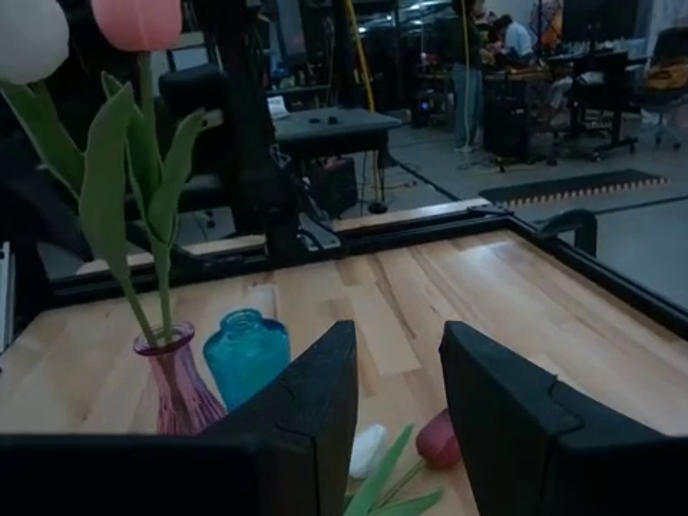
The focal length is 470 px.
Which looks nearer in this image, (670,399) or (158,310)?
(670,399)

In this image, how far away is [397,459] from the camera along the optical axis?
345 mm

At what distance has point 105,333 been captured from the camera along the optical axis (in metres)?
0.579

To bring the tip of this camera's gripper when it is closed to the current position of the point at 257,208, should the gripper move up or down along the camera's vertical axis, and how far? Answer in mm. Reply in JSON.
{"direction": "up", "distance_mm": 90}

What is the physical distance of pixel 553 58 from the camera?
4049 millimetres

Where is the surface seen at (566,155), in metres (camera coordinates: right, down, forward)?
(2.084, -0.958, 4.266)

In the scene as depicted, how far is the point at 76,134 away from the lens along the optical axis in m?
0.272

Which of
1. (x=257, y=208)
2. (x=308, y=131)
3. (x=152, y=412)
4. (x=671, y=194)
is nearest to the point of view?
(x=152, y=412)

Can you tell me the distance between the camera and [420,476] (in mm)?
330

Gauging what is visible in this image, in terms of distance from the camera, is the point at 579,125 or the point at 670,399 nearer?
the point at 670,399

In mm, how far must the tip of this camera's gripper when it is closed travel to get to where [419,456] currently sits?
275

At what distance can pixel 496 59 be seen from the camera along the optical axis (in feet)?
14.511

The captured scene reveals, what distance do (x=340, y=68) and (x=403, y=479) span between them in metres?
1.227

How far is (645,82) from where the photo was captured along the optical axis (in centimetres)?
390.5

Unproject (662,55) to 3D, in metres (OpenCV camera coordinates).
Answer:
(2.729, -1.736, 3.856)

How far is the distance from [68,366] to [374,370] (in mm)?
342

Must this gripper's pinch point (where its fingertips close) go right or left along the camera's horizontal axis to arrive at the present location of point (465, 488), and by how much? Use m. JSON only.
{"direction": "right", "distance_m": 0.069}

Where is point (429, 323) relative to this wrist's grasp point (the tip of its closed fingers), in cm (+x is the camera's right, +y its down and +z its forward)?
(8.1, 5.4, 40.9)

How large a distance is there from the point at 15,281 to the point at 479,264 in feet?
2.027

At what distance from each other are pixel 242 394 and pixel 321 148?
0.791m

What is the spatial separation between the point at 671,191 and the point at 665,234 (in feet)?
2.829

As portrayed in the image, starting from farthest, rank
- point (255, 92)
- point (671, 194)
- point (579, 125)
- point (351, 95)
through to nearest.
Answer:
point (579, 125) → point (671, 194) → point (351, 95) → point (255, 92)

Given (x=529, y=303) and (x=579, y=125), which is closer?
(x=529, y=303)

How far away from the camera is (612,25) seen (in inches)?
153.85

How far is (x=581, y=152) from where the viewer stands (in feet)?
13.668

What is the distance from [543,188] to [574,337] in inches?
133.39

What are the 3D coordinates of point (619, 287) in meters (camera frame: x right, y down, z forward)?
(0.313, 0.033, 0.513)
